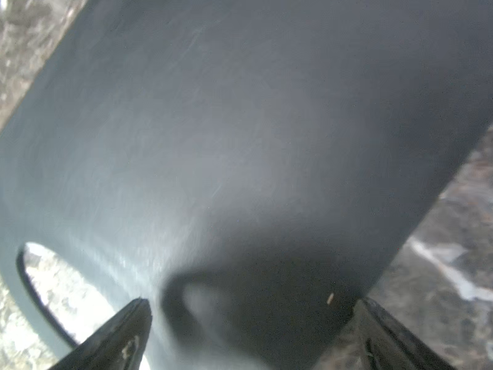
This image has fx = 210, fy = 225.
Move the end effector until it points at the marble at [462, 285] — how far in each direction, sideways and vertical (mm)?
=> Right by 95mm; up by 11mm.
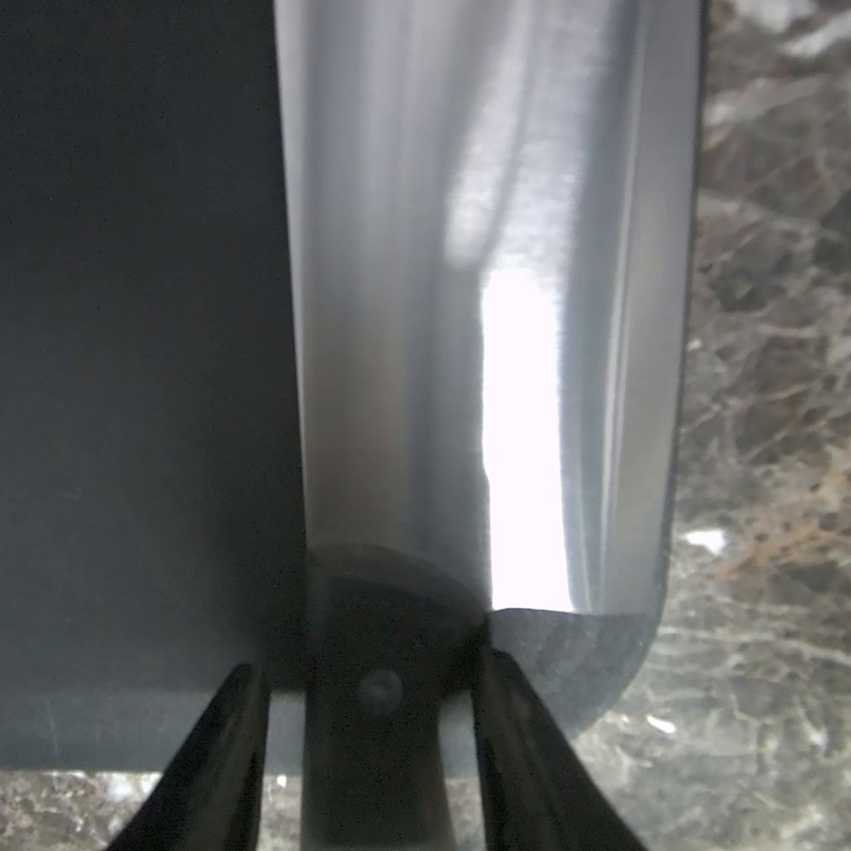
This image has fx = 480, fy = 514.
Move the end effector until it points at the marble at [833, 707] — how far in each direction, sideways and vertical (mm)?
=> Right by 102mm; down by 10mm.
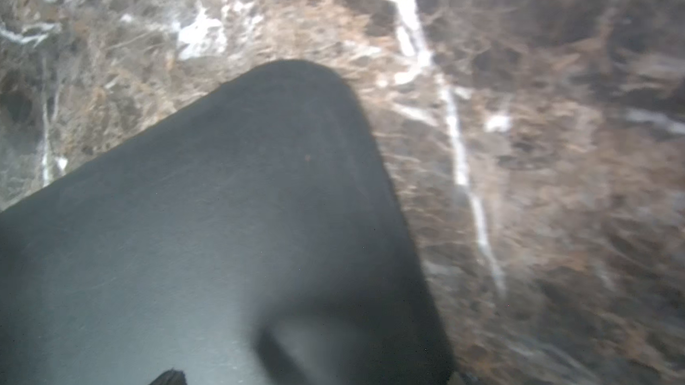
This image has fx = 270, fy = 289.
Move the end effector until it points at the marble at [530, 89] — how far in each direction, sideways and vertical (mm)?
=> Right by 80mm; up by 86mm.
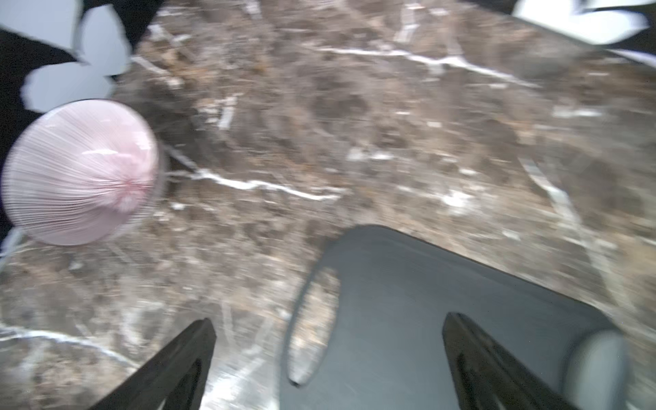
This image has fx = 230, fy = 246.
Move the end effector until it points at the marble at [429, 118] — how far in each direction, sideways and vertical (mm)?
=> Right by 125mm; up by 46mm.
